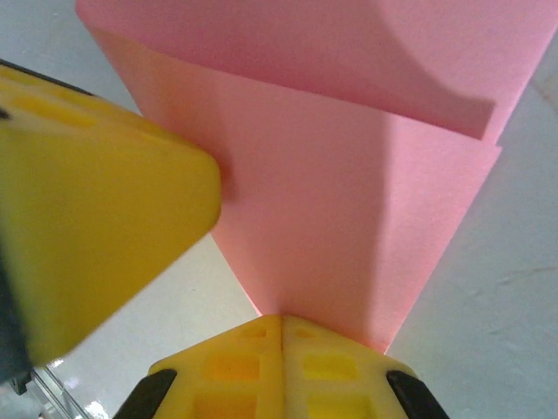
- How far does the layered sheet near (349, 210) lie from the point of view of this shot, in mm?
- 70 millimetres
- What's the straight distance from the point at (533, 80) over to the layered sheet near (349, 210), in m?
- 0.036 metres
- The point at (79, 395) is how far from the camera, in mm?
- 228 millimetres
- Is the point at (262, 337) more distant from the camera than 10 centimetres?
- no
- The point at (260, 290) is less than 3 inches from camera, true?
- no
